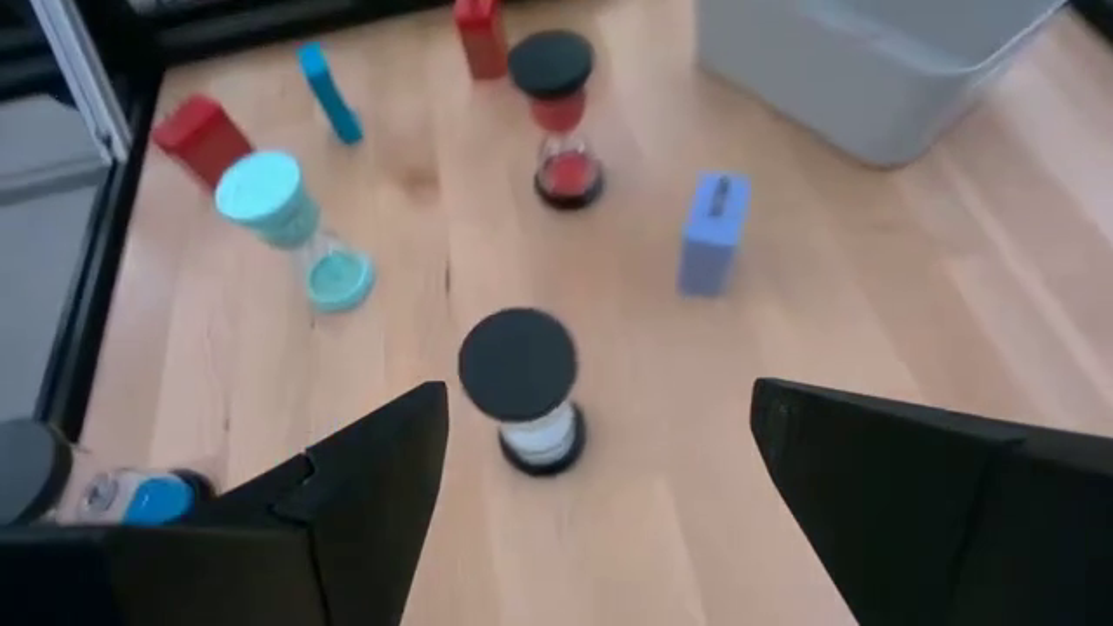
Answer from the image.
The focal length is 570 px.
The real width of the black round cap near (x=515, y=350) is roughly 4.4 cm.
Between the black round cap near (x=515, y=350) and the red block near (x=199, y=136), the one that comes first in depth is the black round cap.
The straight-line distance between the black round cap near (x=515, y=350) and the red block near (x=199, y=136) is 30.4 cm.
